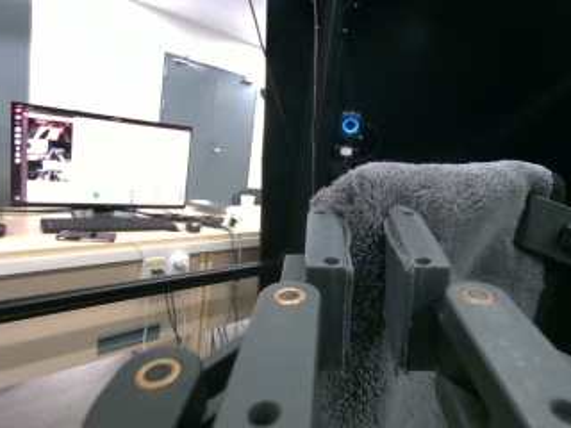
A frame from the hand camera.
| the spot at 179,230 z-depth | 1.5 meters. |
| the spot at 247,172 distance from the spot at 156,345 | 4.2 meters. |
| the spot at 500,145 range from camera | 1.0 meters. |
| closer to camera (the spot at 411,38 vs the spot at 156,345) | The spot at 411,38. |
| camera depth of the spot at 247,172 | 5.6 meters. |
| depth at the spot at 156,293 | 1.1 meters. |
